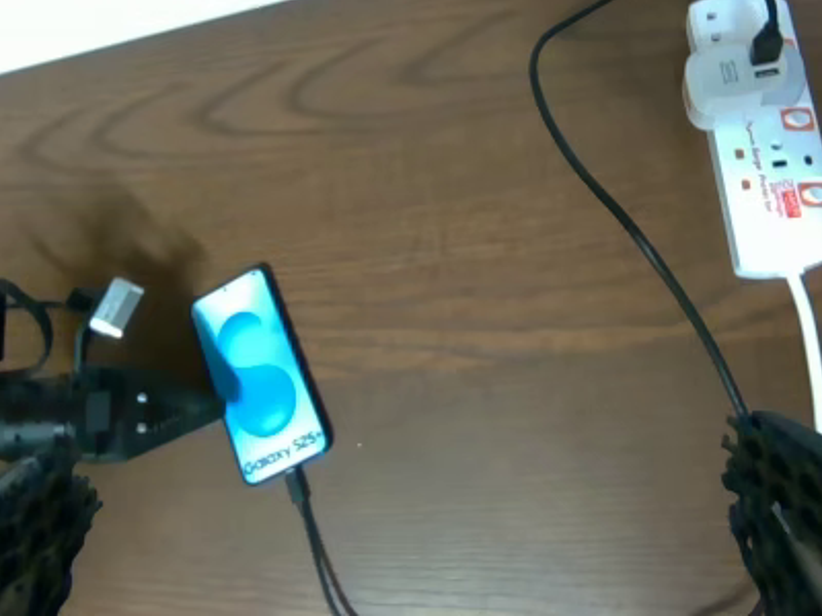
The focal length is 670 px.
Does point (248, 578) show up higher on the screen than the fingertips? No.
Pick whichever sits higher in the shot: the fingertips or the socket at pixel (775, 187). In the shot, the socket at pixel (775, 187) appears higher than the fingertips.
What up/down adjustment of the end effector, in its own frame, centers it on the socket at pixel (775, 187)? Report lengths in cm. Move 7.5 cm down.
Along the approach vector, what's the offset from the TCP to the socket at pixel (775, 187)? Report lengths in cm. Approximately 33.8 cm.
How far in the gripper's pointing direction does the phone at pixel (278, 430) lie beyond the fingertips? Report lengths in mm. Estimated 327 mm.
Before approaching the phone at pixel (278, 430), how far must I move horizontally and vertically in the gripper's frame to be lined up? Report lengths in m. Move 0.082 m to the left and 0.267 m down.
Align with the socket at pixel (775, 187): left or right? It's right for the socket at pixel (775, 187).
